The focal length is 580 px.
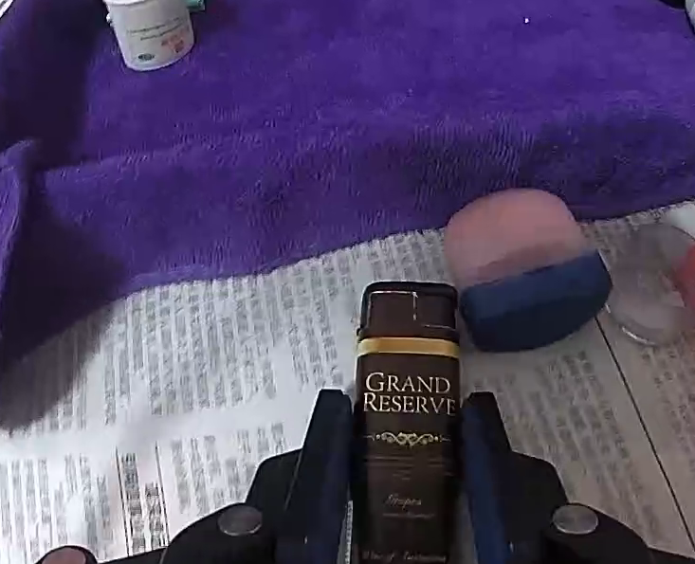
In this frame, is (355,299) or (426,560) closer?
(426,560)

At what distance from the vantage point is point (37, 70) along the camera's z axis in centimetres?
17.2

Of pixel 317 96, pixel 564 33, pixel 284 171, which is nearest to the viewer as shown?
pixel 284 171

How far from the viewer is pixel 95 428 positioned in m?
0.128

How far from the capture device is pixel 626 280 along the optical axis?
5.73 inches

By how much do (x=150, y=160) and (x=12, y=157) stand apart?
0.035 m

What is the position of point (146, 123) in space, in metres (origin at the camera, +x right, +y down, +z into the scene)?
(-0.067, -0.051, 0.179)

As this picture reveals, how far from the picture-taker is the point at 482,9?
0.210m

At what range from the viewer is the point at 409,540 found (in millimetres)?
106

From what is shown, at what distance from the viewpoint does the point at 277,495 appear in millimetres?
89

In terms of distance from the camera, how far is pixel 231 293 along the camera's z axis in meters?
0.148

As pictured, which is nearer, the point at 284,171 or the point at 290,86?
the point at 284,171

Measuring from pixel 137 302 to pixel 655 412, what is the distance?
0.135 m

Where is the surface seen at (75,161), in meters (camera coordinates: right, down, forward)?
(-0.087, -0.037, 0.168)

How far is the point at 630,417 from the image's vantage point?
0.125m

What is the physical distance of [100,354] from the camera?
0.458 ft

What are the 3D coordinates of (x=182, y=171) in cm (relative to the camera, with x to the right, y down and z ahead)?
(-3.7, -2.4, 12.4)

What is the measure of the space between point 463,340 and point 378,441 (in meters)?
0.036

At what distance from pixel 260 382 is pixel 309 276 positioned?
31mm

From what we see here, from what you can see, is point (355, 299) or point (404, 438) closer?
point (404, 438)

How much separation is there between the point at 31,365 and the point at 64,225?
0.042 meters

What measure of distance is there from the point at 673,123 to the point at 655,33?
105 mm

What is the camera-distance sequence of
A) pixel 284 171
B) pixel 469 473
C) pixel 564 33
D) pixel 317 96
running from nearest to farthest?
pixel 469 473 → pixel 284 171 → pixel 317 96 → pixel 564 33
